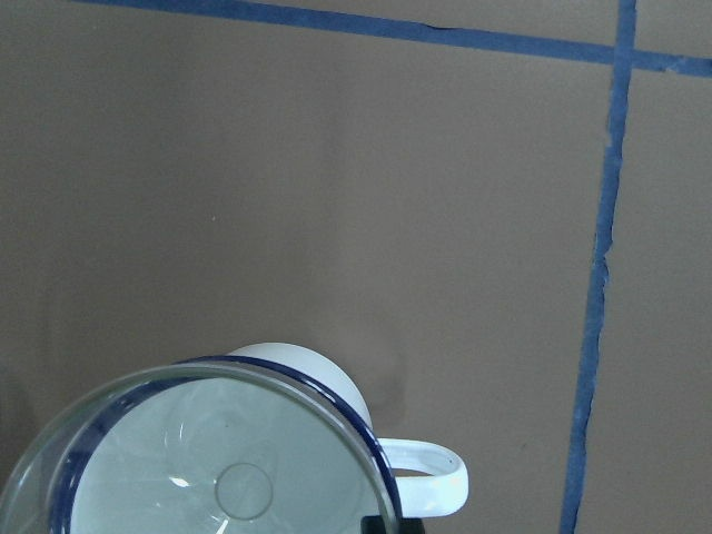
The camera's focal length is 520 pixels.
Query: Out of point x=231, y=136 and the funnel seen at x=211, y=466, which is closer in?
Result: the funnel seen at x=211, y=466
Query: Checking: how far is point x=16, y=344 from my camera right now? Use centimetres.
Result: 25.7 centimetres
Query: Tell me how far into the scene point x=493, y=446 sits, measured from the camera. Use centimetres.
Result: 25.9 centimetres
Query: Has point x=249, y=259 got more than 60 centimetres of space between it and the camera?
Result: no
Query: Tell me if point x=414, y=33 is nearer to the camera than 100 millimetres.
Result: no
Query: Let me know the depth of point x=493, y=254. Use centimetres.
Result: 26.1 centimetres
